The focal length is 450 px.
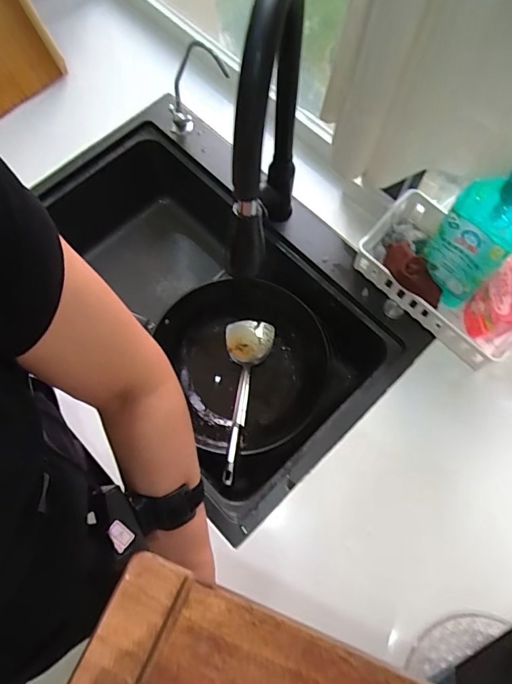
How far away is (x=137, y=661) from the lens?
29.8 cm

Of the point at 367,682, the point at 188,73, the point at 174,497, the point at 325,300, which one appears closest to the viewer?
the point at 367,682

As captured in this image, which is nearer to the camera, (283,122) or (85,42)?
(283,122)

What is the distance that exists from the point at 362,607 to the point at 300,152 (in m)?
0.78

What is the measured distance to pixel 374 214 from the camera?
78.8 cm

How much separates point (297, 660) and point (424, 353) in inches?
18.96

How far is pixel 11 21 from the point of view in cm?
84.4

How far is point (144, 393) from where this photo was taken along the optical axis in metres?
0.38

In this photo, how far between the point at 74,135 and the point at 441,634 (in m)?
1.27

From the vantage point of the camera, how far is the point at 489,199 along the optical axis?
55.4 cm

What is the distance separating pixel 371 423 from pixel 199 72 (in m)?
0.83

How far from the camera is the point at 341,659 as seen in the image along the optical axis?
33.3 centimetres

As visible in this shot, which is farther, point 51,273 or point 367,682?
point 367,682

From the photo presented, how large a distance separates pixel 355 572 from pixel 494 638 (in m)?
0.18

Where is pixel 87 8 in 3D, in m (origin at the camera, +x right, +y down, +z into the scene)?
(-0.409, -0.807, 1.081)

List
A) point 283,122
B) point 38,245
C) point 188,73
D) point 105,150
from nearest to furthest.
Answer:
point 38,245
point 283,122
point 105,150
point 188,73

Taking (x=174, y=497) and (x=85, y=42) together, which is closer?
(x=174, y=497)

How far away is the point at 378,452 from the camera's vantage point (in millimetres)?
640

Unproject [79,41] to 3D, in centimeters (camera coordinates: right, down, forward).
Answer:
(-43.9, -74.3, 110.6)

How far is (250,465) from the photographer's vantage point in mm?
833

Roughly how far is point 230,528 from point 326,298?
405 millimetres

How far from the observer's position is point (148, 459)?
41.0 centimetres

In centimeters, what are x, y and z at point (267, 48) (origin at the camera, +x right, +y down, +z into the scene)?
(1.2, -30.6, 46.6)
